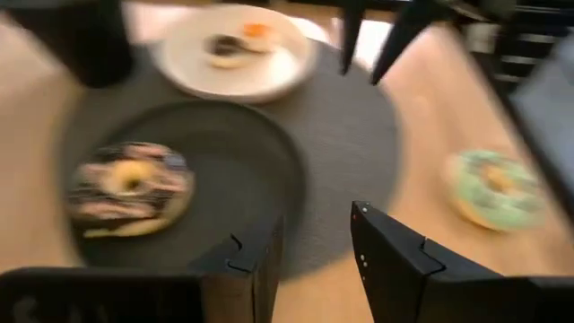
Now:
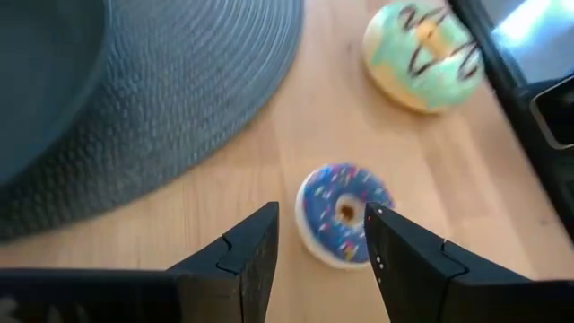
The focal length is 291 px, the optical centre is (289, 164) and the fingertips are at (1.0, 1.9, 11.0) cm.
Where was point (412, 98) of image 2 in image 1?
[480, 218]
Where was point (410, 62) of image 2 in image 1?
[475, 194]
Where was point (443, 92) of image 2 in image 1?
[504, 217]
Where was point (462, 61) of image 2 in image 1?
[521, 195]
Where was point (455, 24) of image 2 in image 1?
[517, 170]
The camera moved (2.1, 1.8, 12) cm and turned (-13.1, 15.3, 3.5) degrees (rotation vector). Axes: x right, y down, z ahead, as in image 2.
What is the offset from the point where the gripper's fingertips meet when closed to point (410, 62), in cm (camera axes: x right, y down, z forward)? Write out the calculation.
Match in image 1: (475, 194)
Lens distortion: small
With the camera's turn undone = (475, 194) rotated by (13.1, -15.3, -3.5) degrees = (380, 119)
Parallax in y = 119 - 62 = 57 px
Pixels from centre = 119 - 164 = -45 px
Depth = (focal length × move down - pixels from centre × move ahead) / parallax = (291 × 1.8 - (-45) × 12) / 57 = (523.8 - (-540)) / 57 = 1063.8 / 57 = 18.7 cm
Right of the camera = (x - centre x) × depth / focal length = (410 - 289) × 18.7 / 291 = 7.8 cm
Down from the camera = (y - centre y) × depth / focal length = (62 - 164) × 18.7 / 291 = -6.6 cm
Offset = (right, down, depth) - fingertips = (7.8, -6.6, 18.7) - (1.0, 1.9, 11.0) = (6.8, -8.5, 7.7) cm
Would the fingertips close on that exact spot? no
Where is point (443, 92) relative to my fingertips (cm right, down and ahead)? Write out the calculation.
Match in image 1: (504, 217)
Lens distortion: small
With the camera's turn undone = (504, 217) rotated by (13.1, -15.3, -3.5) degrees = (401, 138)
Parallax in y = 138 - 92 = 46 px
Pixels from centre = 138 - 164 = -26 px
Depth = (focal length × move down - pixels from centre × move ahead) / parallax = (291 × 1.8 - (-26) × 12) / 46 = (523.8 - (-312)) / 46 = 835.8 / 46 = 18.2 cm
Right of the camera = (x - centre x) × depth / focal length = (443 - 289) × 18.2 / 291 = 9.6 cm
Down from the camera = (y - centre y) × depth / focal length = (92 - 164) × 18.2 / 291 = -4.5 cm
Offset = (right, down, depth) - fingertips = (9.6, -4.5, 18.2) - (1.0, 1.9, 11.0) = (8.6, -6.4, 7.2) cm
Would the fingertips close on that exact spot? no
